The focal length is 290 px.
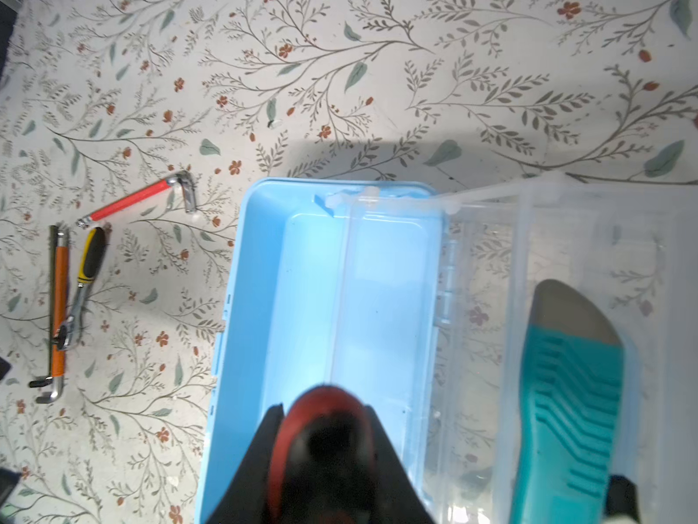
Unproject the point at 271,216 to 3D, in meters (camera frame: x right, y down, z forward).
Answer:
(-0.072, -0.039, 0.259)

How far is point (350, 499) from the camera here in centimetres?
6.4

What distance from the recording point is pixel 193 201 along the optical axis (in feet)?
1.05

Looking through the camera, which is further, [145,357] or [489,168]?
[145,357]

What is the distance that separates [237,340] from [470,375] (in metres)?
0.19

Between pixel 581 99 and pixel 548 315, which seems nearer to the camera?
pixel 548 315

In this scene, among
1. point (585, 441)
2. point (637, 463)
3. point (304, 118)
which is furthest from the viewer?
point (304, 118)

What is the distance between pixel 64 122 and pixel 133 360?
0.35 metres

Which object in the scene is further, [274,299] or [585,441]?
[274,299]

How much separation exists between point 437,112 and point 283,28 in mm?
199

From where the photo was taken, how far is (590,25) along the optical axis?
0.826ft

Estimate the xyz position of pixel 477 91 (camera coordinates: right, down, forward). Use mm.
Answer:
(111, -140, 266)

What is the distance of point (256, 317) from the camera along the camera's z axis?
0.26 meters

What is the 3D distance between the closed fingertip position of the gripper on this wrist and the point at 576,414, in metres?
0.10

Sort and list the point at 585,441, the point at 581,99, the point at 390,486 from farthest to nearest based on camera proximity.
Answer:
the point at 581,99 → the point at 585,441 → the point at 390,486

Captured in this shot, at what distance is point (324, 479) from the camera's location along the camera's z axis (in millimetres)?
69

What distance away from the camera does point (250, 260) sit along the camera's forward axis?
23.8 cm

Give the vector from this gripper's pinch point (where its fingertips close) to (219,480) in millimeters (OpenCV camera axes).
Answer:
(-94, 116, 135)

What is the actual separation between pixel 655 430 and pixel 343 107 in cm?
33.7

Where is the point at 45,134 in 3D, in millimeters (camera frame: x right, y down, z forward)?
(-460, -181, 397)

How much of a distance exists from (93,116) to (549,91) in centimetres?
54.0

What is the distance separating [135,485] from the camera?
30.9 cm

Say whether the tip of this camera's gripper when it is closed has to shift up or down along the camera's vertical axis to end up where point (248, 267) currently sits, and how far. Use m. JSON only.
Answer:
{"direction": "up", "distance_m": 0.044}

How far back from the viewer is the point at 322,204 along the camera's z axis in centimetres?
24.2

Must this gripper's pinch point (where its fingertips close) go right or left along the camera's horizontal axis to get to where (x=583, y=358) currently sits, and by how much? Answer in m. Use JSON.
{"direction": "right", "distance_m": 0.102}

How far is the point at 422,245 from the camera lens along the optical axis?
26.2 cm

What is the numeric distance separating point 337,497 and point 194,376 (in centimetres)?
29.9
